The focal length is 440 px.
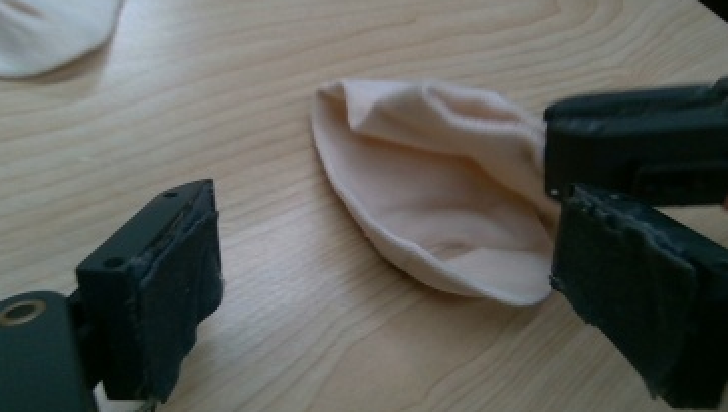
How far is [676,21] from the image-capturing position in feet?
1.171

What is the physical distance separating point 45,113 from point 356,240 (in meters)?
0.103

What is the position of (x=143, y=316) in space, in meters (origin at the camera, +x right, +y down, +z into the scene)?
(-0.033, 0.016, 0.064)

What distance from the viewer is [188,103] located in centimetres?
14.7

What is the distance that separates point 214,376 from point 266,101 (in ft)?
0.319

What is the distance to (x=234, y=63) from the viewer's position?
0.543 feet

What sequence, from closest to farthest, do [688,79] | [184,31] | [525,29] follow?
[184,31], [525,29], [688,79]

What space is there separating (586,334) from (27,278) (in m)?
0.167

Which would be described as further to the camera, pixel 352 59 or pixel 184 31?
pixel 352 59

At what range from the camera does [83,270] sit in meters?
0.061

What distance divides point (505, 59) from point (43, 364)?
23.6cm

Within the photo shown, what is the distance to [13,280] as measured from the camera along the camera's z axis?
0.332 feet

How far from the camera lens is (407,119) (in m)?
0.134

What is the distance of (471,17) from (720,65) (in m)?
0.222

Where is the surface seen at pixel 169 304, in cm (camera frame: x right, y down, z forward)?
(-3.3, 1.7, 7.2)

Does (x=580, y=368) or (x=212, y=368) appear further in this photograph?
(x=580, y=368)

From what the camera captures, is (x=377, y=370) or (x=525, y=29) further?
(x=525, y=29)

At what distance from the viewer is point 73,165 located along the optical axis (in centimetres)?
12.1

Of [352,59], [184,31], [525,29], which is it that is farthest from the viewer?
[525,29]

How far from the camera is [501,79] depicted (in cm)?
22.2

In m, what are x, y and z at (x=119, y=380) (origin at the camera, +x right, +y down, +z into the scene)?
(-0.038, 0.027, 0.066)

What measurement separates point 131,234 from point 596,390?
5.61 inches

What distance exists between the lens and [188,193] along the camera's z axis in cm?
8.5
